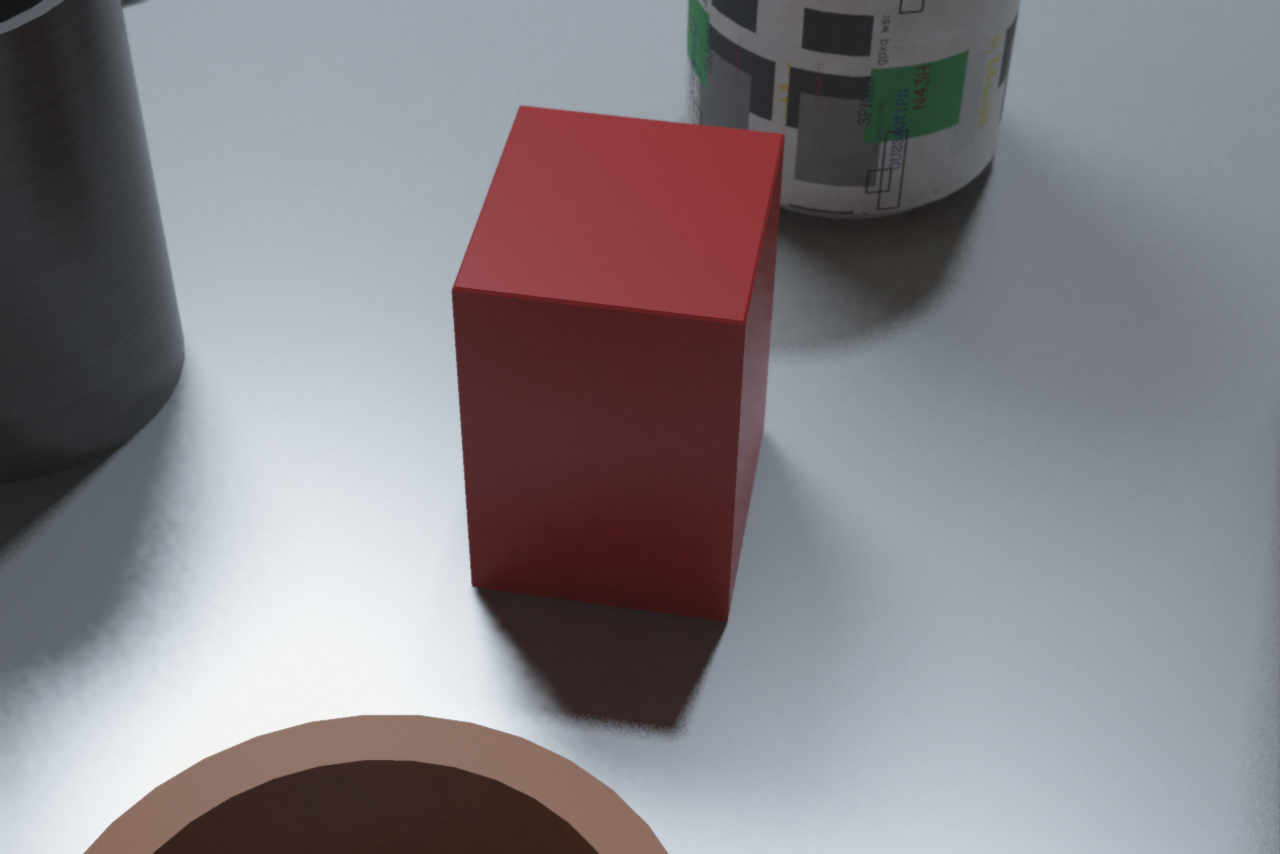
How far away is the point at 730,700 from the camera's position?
37.4cm

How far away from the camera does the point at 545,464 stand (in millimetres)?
366

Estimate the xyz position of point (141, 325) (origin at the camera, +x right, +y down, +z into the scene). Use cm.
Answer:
(-9.8, -2.0, 41.0)

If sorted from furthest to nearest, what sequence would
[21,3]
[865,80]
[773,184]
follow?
1. [865,80]
2. [21,3]
3. [773,184]

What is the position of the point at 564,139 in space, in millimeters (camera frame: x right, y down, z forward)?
(-13, -51, 371)

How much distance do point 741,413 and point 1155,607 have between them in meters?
0.095

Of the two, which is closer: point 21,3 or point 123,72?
point 123,72

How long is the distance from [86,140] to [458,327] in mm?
82

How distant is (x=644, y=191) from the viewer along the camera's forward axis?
0.361m

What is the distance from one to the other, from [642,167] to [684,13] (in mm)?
181

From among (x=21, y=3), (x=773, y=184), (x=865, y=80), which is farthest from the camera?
(x=865, y=80)

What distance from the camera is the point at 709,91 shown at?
0.466 m

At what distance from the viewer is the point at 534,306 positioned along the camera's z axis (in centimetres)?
34.1

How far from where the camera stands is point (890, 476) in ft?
1.362

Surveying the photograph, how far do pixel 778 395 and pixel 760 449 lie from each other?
0.017m

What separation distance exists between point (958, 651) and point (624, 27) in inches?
8.47

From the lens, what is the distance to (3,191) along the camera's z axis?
36.7 centimetres

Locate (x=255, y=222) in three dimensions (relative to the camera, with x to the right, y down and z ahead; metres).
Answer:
(-0.087, -0.046, 0.472)

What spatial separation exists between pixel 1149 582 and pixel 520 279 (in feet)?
0.453

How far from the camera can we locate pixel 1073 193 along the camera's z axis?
0.483 metres

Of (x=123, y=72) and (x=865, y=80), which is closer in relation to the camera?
(x=123, y=72)

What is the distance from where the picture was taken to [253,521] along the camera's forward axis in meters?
0.404
